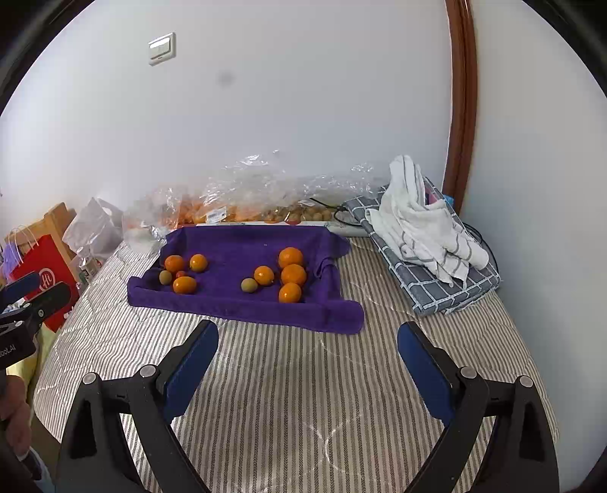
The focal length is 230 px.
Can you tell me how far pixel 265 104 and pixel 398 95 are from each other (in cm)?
33.6

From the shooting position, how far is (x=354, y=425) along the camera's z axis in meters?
0.20

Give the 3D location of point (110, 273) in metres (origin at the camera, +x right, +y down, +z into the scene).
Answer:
(-0.475, 0.036, 0.411)

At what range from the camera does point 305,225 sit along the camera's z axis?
1.579ft

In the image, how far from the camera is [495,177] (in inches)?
15.75

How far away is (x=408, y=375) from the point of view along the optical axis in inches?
9.68

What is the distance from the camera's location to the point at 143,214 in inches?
19.83

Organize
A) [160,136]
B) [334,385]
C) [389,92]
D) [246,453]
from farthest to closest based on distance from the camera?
1. [160,136]
2. [389,92]
3. [334,385]
4. [246,453]

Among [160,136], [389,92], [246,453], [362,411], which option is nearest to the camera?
[246,453]

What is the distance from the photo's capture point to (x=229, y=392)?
235 mm

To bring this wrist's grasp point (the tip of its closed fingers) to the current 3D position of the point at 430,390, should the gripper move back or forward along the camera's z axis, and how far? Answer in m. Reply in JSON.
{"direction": "back", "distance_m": 0.057}

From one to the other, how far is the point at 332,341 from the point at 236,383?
0.445 feet

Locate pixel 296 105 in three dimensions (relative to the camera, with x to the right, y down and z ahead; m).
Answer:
(-0.029, -0.368, 0.478)

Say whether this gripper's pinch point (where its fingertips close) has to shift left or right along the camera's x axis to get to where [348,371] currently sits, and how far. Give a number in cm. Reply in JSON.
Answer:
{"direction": "right", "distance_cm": 4.9}

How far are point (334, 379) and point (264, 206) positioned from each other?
0.40 meters

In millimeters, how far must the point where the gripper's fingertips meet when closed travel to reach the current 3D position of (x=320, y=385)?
164

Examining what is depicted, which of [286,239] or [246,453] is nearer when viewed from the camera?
[246,453]

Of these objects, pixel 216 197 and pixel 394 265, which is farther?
pixel 216 197

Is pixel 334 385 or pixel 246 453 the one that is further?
pixel 334 385

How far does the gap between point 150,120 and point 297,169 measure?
46.3 cm

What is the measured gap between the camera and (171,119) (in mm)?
468

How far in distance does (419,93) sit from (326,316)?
0.59 meters

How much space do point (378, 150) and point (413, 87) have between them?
0.695 ft

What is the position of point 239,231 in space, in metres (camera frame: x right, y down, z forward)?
(-0.144, -0.056, 0.472)

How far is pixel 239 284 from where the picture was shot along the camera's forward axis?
1.237 ft

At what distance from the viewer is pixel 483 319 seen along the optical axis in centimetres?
29.9

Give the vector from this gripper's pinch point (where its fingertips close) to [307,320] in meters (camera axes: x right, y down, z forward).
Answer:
(-0.003, 0.048, 0.178)
